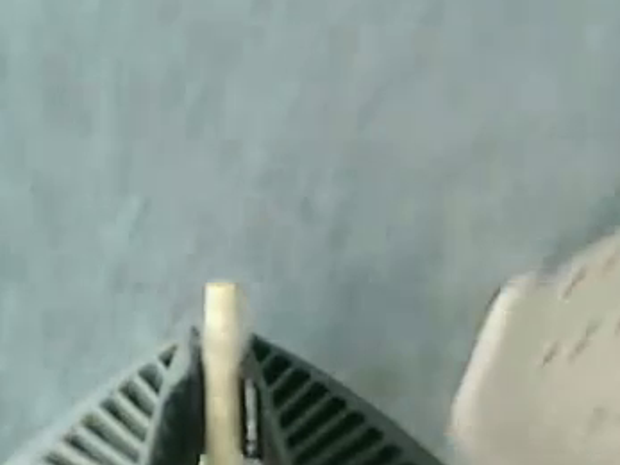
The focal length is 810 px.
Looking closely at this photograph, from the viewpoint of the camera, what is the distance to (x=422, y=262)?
0.268 meters

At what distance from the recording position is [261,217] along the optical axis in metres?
0.253

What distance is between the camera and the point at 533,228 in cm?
28.9

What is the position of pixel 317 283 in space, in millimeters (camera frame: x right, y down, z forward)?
(2, 16, 253)

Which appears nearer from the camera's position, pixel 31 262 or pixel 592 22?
pixel 31 262

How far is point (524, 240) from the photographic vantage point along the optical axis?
286 millimetres

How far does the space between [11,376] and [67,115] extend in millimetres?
79

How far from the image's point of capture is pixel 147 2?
263mm

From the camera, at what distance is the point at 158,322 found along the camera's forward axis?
23.1 cm

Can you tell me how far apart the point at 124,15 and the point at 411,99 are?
0.334ft

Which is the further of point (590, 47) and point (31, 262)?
point (590, 47)

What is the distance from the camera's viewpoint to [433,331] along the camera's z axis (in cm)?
26.2

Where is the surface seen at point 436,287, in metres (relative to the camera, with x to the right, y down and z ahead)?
(0.042, 0.018, 0.267)

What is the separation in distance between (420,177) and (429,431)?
0.277 ft

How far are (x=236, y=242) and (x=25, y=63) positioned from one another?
8.3cm

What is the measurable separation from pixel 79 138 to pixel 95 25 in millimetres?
39

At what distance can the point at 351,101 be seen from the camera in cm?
27.9

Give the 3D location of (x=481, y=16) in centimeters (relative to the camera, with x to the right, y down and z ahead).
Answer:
(6.4, -8.1, 31.0)

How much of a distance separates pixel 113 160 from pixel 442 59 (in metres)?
0.127

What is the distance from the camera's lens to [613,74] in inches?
12.67
